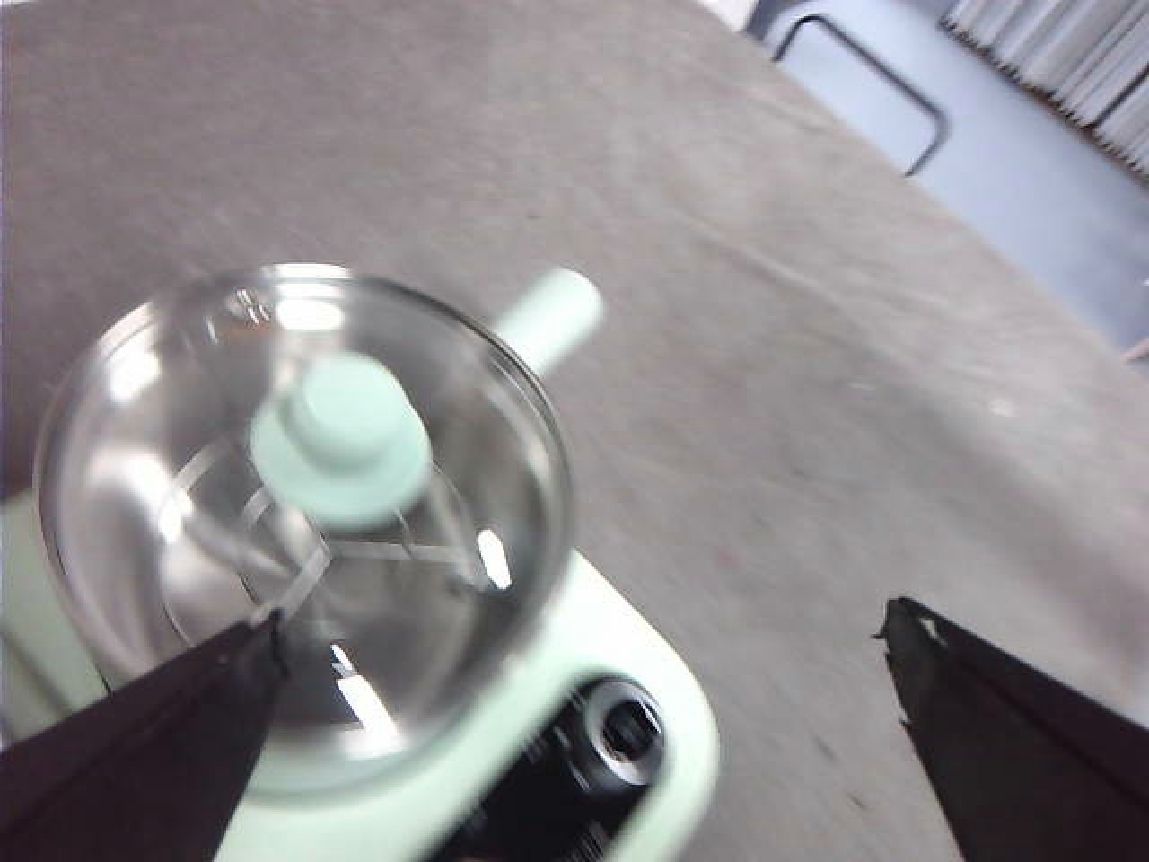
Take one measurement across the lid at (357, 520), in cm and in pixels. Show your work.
True span ≈ 15.2 cm
Opposite edges: (54, 408), (549, 592)
Apparent span = √((549 - 54)² + (592 - 408)²) = 528 px
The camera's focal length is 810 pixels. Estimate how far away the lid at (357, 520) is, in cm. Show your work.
Depth = focal length · true span / apparent span = 810 · 15.2 / 528 = 23.3 cm
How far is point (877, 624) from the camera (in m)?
0.47
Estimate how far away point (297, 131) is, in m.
0.52
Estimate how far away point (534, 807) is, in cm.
30.2
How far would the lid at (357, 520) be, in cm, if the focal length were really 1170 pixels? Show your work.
Depth = focal length · true span / apparent span = 1170 · 15.2 / 528 = 33.7 cm
